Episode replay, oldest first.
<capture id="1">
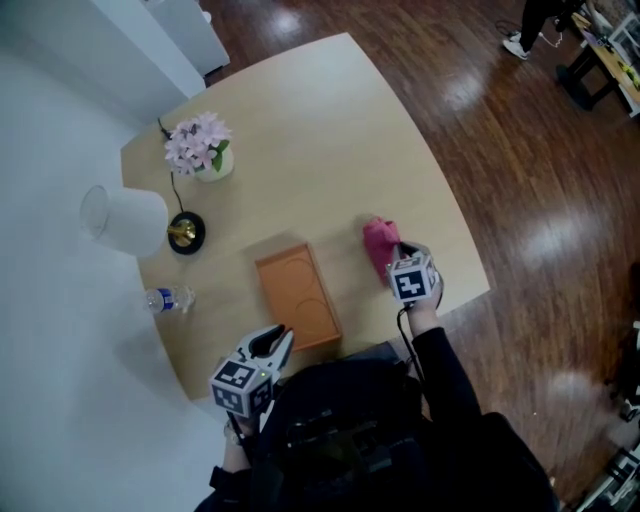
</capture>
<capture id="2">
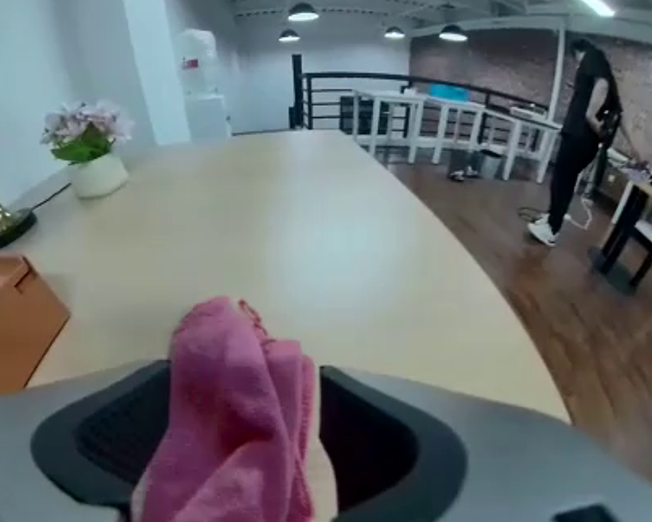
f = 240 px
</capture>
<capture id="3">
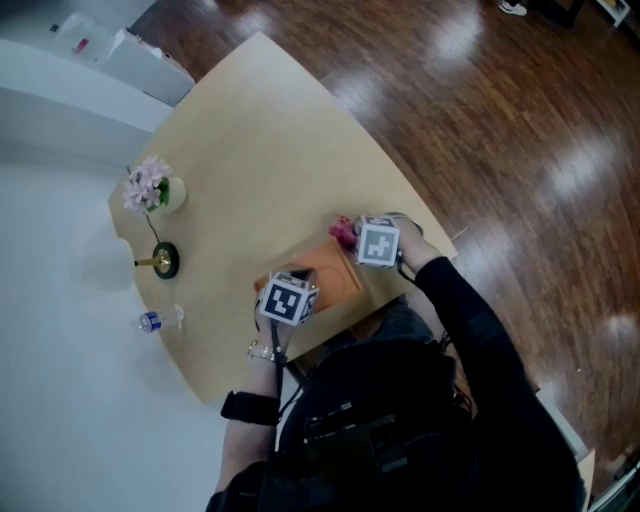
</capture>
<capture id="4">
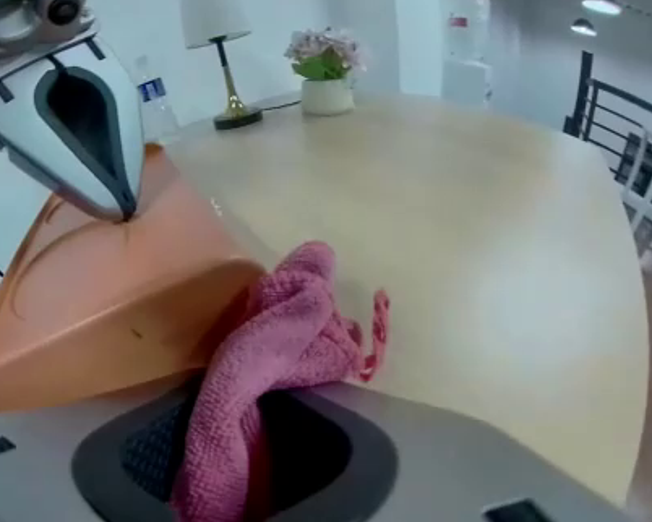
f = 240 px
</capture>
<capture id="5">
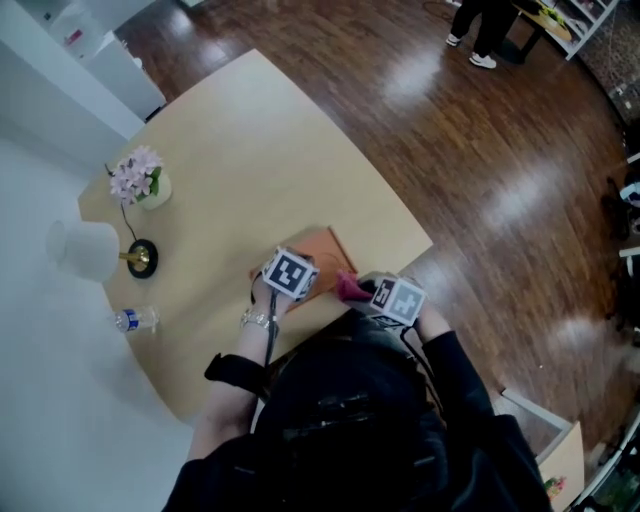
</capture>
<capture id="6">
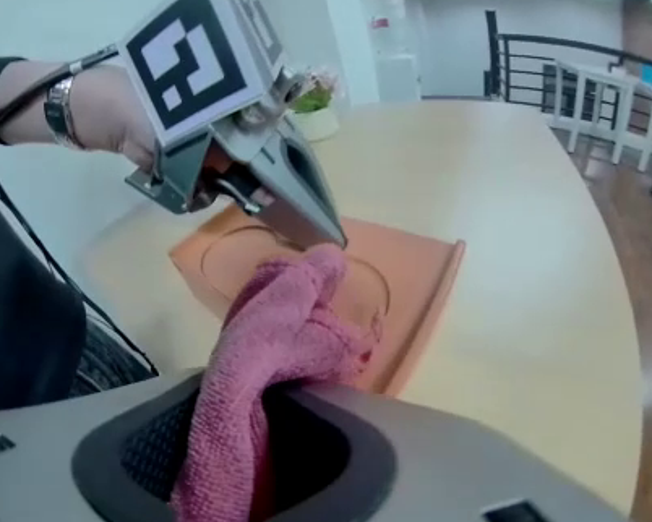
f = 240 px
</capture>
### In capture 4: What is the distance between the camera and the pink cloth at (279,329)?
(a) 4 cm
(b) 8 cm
(b) 8 cm

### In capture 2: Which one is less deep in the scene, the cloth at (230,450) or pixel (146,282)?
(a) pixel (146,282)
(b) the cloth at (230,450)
(b) the cloth at (230,450)

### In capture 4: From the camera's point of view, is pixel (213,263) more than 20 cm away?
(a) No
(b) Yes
(a) No

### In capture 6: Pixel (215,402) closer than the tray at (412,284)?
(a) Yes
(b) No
(a) Yes

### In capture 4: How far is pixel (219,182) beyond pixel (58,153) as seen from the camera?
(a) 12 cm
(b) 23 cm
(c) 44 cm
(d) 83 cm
(b) 23 cm

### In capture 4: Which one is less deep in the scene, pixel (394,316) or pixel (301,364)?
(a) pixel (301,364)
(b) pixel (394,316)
(a) pixel (301,364)

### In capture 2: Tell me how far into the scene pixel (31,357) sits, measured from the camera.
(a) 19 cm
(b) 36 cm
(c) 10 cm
(c) 10 cm

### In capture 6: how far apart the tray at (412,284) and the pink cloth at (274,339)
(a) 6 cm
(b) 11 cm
(b) 11 cm

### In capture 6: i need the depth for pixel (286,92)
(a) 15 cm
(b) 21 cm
(a) 15 cm

